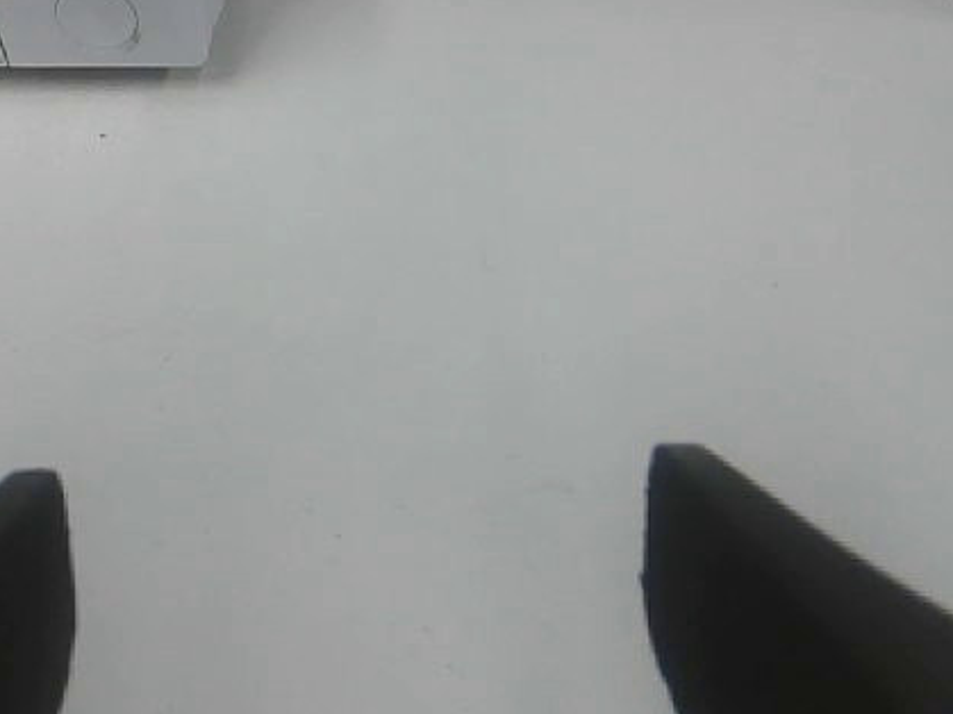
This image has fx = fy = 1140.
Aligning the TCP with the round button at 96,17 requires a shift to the left.
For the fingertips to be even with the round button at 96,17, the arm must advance 39.6cm.
